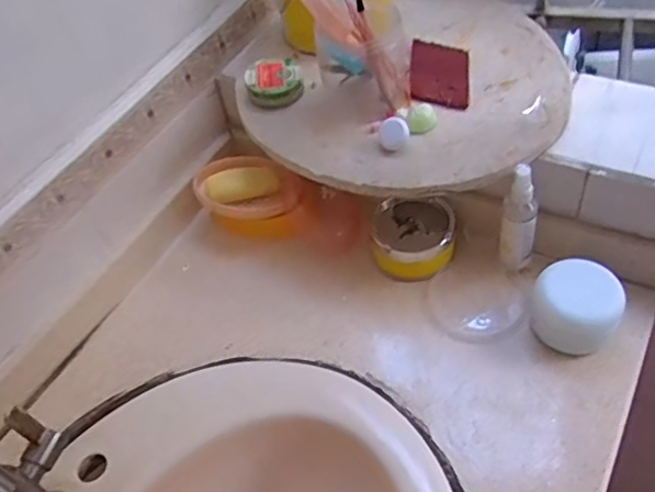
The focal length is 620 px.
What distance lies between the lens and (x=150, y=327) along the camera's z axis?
75.1 cm

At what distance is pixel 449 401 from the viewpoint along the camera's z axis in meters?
0.632

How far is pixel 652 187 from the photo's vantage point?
616 millimetres

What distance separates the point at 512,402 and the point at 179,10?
1.950 ft

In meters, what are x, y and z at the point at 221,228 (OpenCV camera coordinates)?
(-0.136, -0.021, 0.824)

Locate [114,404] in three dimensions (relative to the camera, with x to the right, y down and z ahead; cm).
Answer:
(-23.1, 17.5, 69.3)

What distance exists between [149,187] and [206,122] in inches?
5.14

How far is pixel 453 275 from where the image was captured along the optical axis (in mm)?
733

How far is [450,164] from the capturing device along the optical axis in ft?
2.166

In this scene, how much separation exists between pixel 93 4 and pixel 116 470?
0.483m

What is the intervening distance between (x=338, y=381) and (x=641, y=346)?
32.6 centimetres

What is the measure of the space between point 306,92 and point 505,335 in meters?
0.378

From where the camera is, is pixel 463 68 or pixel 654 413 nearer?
pixel 463 68

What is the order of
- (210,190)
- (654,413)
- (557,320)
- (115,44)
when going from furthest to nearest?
1. (654,413)
2. (210,190)
3. (115,44)
4. (557,320)

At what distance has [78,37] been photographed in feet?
2.241

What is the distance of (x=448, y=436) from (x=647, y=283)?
29.0 cm

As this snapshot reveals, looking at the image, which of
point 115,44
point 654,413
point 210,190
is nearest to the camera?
point 115,44

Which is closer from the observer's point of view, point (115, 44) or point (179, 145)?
point (115, 44)

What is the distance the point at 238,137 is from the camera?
87.5cm

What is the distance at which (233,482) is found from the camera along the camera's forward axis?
0.650 metres

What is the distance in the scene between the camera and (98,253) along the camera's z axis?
2.426 ft

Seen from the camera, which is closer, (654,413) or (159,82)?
(159,82)

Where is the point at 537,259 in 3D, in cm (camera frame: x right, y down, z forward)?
(25.6, 1.7, 73.9)
